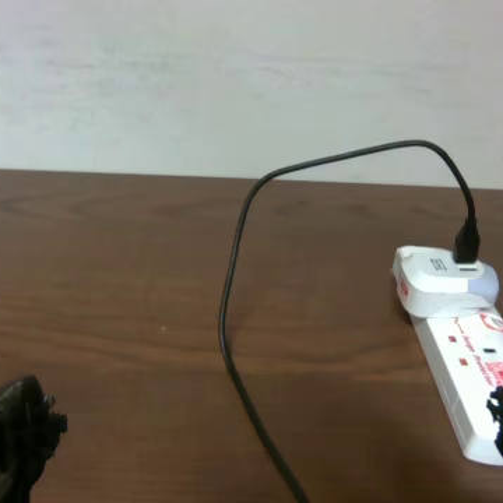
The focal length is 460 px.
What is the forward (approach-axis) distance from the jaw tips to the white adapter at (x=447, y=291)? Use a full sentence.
The approach depth from the fingertips to the white adapter at (x=447, y=291) is about 0.213 meters.
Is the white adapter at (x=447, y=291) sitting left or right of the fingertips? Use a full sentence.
With respect to the fingers, the white adapter at (x=447, y=291) is located on the right.
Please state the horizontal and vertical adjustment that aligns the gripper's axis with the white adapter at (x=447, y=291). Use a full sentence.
The gripper should go 0.130 meters to the right and 0.091 meters down.
